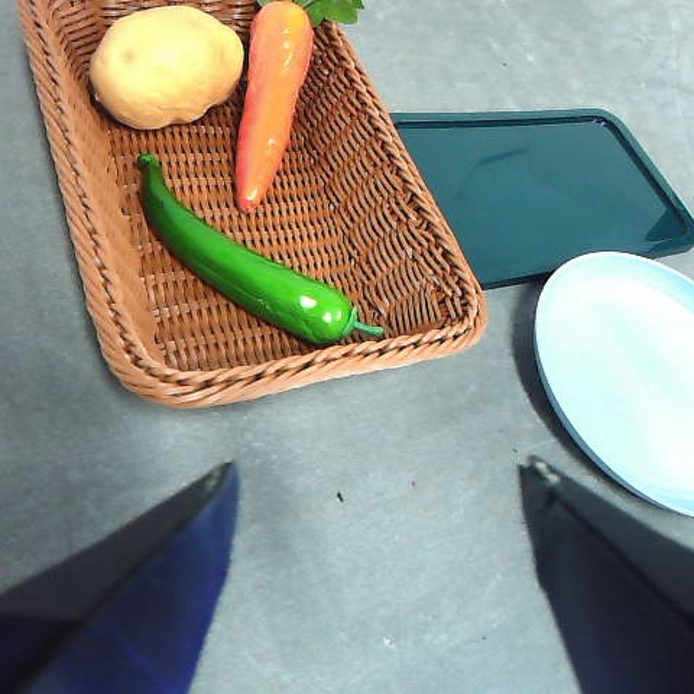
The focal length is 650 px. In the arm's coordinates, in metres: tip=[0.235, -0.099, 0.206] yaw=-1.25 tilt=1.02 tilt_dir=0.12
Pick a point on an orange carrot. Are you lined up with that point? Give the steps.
Orange carrot: pixel (268, 97)
Where the gripper would land if lowered vertically: (244, 663)
Offset right in the picture ≈ -0.031 m (measured in the arm's xy plane; from this camera angle, the point appears right of the landing spot)
Offset up in the picture ≈ 0.307 m
Picture right, in the arm's axes = (cos(yaw), sin(yaw)) = (cos(-1.25), sin(-1.25)) = (0.315, -0.949)
Picture up, in the arm's axes = (-sin(yaw), cos(yaw)) = (0.949, 0.315)
Move = offset right × picture right + offset up × picture up = -0.031 × (0.315, -0.949) + 0.307 × (0.949, 0.315) = (0.282, 0.126) m
Target = tip + move = (0.235, -0.099) + (0.282, 0.126) = (0.517, 0.027) m
Length of the move = √(0.282² + 0.126²) = 0.309 m
Lined up (within 0.02 m)? 0.309 ≥ 0.02, so no
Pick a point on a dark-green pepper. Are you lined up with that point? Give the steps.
Dark-green pepper: pixel (243, 272)
Where the gripper would land if lowered vertically: (244, 663)
Offset right in the picture ≈ -0.028 m
Offset up in the picture ≈ 0.176 m
Picture right, in the arm's axes = (cos(yaw), sin(yaw)) = (cos(-1.25), sin(-1.25)) = (0.315, -0.949)
Picture up, in the arm's axes = (-sin(yaw), cos(yaw)) = (0.949, 0.315)
Move = offset right × picture right + offset up × picture up = -0.028 × (0.315, -0.949) + 0.176 × (0.949, 0.315) = (0.158, 0.082) m
Target = tip + move = (0.235, -0.099) + (0.158, 0.082) = (0.393, -0.017) m
Length of the move = √(0.158² + 0.082²) = 0.178 m
Lined up (within 0.02 m)? 0.178 ≥ 0.02, so no
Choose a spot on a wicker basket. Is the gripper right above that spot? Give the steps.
Wicker basket: pixel (407, 233)
Where the gripper would land if lowered vertically: (244, 663)
Offset right in the picture ≈ 0.060 m
Offset up in the picture ≈ 0.224 m
Picture right, in the arm's axes = (cos(yaw), sin(yaw)) = (cos(-1.25), sin(-1.25)) = (0.315, -0.949)
Picture up, in the arm's axes = (-sin(yaw), cos(yaw)) = (0.949, 0.315)
Move = offset right × picture right + offset up × picture up = 0.060 × (0.315, -0.949) + 0.224 × (0.949, 0.315) = (0.231, 0.014) m
Target = tip + move = (0.235, -0.099) + (0.231, 0.014) = (0.466, -0.085) m
Length of the move = √(0.231² + 0.014²) = 0.231 m
Lined up (within 0.02 m)? 0.231 ≥ 0.02, so no
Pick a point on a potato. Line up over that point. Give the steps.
Potato: pixel (166, 62)
Where the gripper would land if lowered vertically: (244, 663)
Offset right in the picture ≈ -0.089 m
Offset up in the picture ≈ 0.294 m
Picture right, in the arm's axes = (cos(yaw), sin(yaw)) = (cos(-1.25), sin(-1.25)) = (0.315, -0.949)
Picture up, in the arm's axes = (-sin(yaw), cos(yaw)) = (0.949, 0.315)
Move = offset right × picture right + offset up × picture up = -0.089 × (0.315, -0.949) + 0.294 × (0.949, 0.315) = (0.251, 0.177) m
Target = tip + move = (0.235, -0.099) + (0.251, 0.177) = (0.486, 0.078) m
Length of the move = √(0.251² + 0.177²) = 0.307 m
Lined up already (within 0.02 m)? 0.307 ≥ 0.02, so no
